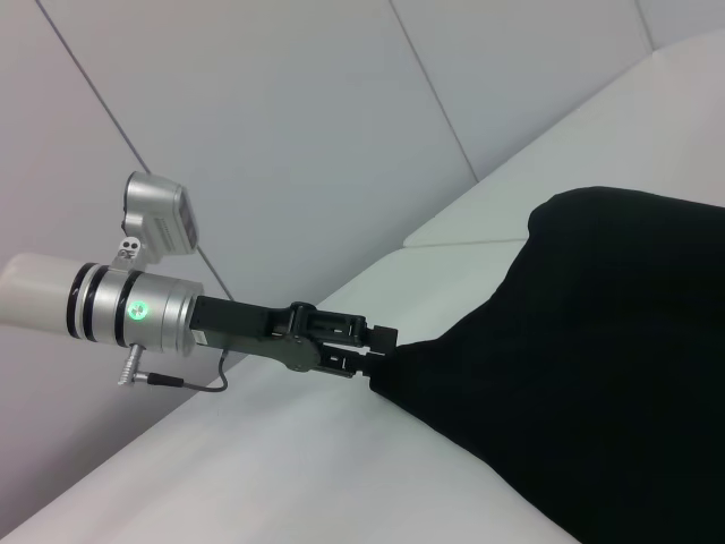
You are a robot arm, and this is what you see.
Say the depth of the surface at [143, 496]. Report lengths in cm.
Approx. 60.7 centimeters
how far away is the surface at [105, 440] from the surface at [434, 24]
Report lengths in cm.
Approx. 67.8 centimeters
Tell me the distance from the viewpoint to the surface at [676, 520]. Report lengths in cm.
Approx. 29.2 centimeters
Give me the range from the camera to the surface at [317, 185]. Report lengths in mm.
Approx. 891 millimeters
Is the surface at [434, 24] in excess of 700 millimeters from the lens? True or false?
True
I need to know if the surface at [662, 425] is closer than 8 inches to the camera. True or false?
False
